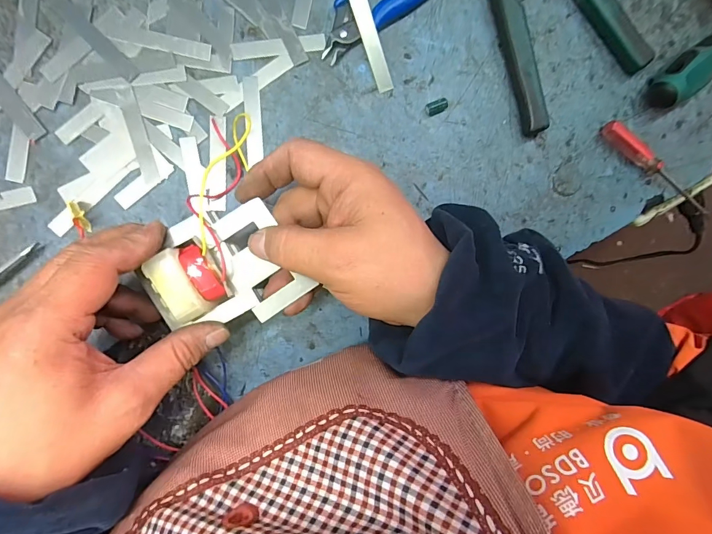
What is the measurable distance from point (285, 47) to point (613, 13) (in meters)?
0.245

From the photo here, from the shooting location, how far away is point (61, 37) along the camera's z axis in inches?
11.06

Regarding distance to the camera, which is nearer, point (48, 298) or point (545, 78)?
point (48, 298)

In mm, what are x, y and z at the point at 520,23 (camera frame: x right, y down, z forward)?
(121, -176, 286)

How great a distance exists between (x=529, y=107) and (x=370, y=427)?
25.3cm

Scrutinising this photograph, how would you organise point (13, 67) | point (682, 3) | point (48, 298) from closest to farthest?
1. point (48, 298)
2. point (13, 67)
3. point (682, 3)

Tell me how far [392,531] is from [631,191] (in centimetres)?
31.6

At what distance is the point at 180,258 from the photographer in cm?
24.5

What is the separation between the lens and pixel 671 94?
0.947ft

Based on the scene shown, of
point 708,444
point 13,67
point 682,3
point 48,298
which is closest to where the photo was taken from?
point 708,444

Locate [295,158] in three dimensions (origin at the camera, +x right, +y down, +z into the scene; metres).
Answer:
(-0.033, -0.060, 0.227)

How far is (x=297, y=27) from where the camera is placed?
0.290 m

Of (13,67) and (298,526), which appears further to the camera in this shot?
(13,67)

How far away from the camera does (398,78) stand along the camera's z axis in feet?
0.973

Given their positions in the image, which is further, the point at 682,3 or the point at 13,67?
the point at 682,3

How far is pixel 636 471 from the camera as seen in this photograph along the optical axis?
153 mm

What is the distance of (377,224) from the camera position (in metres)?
0.207

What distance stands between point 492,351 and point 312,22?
0.257 meters

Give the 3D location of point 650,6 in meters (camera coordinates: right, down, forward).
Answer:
(0.235, -0.207, 0.308)

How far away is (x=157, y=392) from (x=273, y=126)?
7.56 inches

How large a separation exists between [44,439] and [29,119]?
0.708ft

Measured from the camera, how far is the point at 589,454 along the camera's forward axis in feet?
0.518

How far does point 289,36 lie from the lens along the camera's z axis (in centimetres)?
29.0
